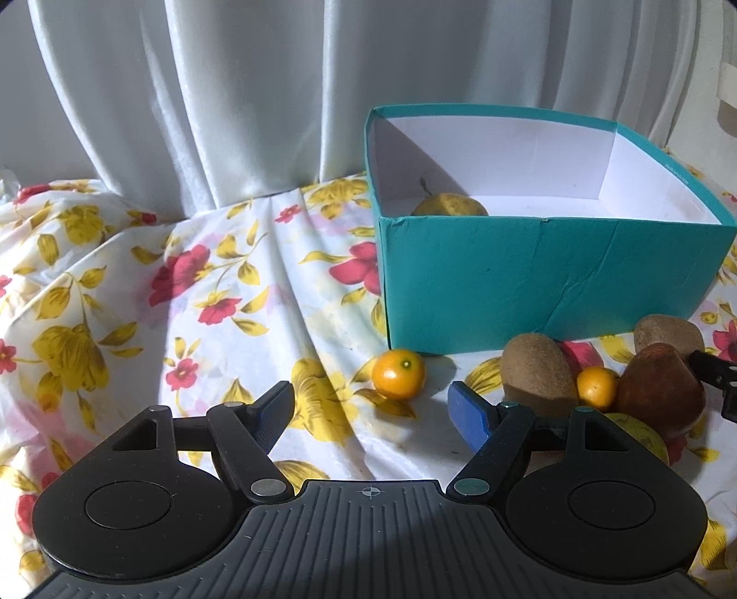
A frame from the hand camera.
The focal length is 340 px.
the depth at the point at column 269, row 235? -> 325 mm.
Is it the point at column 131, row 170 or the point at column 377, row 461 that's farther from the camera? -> The point at column 131, row 170.
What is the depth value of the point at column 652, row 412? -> 129 mm.
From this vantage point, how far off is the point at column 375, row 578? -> 39 mm.
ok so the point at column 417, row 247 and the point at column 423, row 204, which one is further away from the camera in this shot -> The point at column 423, row 204.
